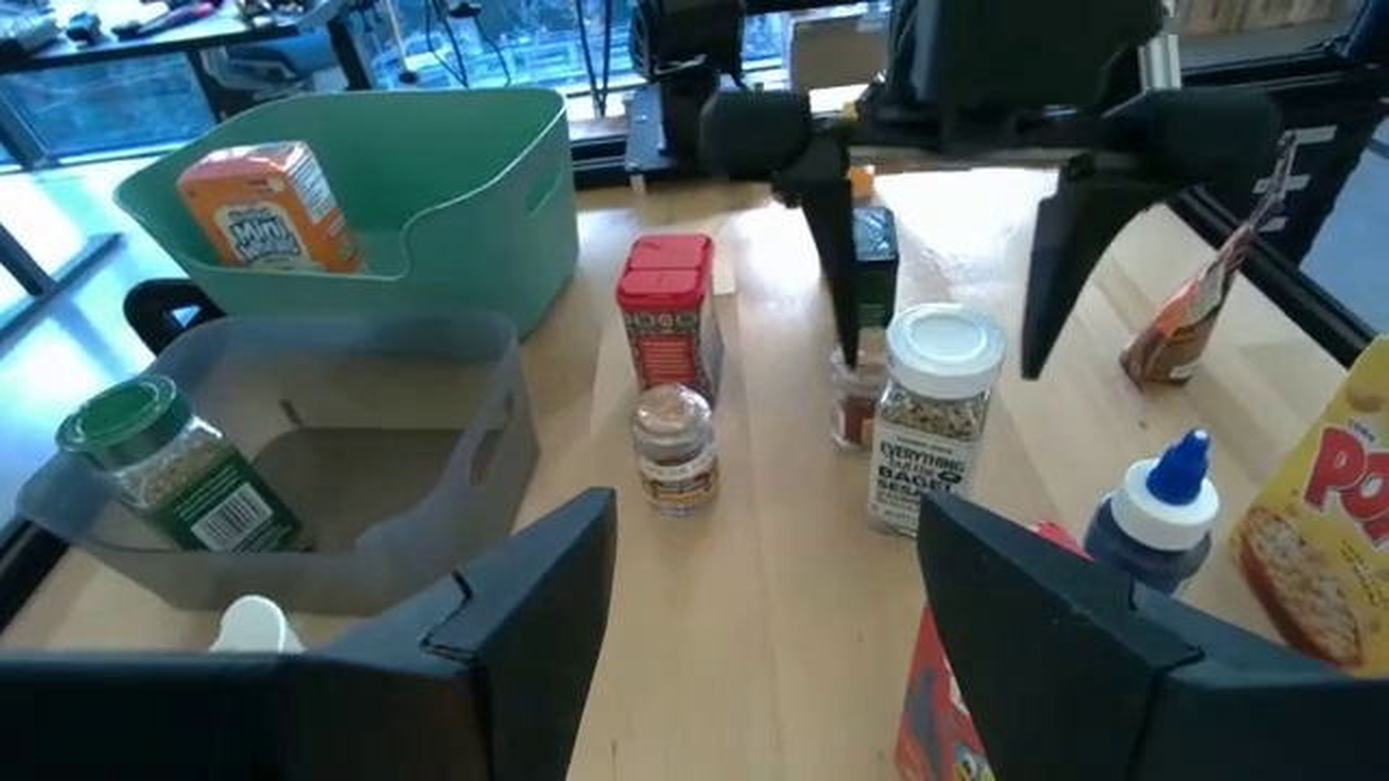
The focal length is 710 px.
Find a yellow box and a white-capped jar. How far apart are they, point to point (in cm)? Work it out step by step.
Yellow box: at (1309, 539), depth ≈ 26.1 cm
White-capped jar: at (943, 337), depth ≈ 27.1 cm
Difference in the image plane ≈ 15.5 cm
Depth difference = 27.1 − 26.1 = 1.0 cm
Straight-line distance = √(difference in the image plane² + depth difference²) = √(15.5² + 1.0²) = 15.5 cm
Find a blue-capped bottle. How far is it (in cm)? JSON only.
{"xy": [1155, 519], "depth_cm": 21.8}
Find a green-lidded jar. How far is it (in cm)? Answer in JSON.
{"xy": [176, 467], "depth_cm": 29.7}
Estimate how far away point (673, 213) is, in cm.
59.3
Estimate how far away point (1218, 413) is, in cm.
36.8
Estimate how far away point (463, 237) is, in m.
0.399
